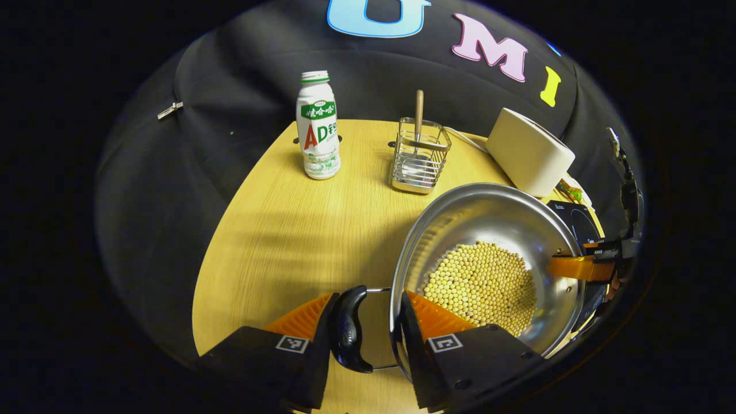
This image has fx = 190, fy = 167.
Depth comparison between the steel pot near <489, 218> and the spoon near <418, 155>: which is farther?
The spoon.
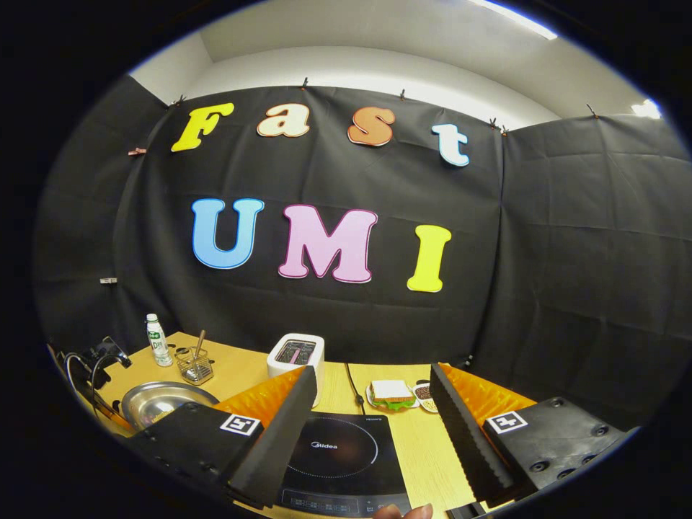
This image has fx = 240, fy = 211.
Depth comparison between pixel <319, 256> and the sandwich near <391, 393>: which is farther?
Pixel <319, 256>.
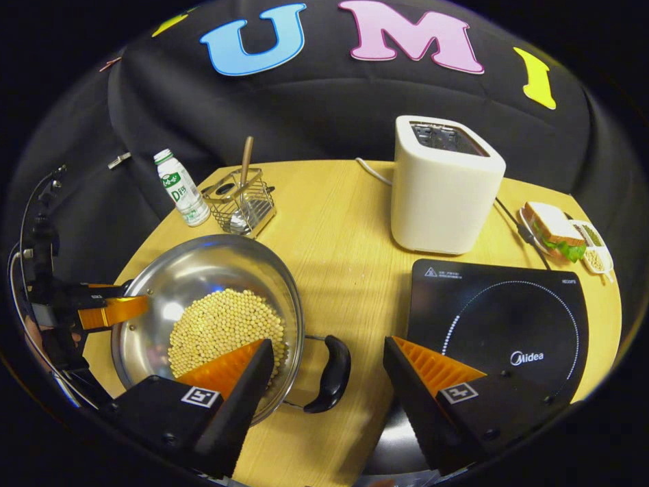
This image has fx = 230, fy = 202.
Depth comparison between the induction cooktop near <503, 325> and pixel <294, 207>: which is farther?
Pixel <294, 207>.
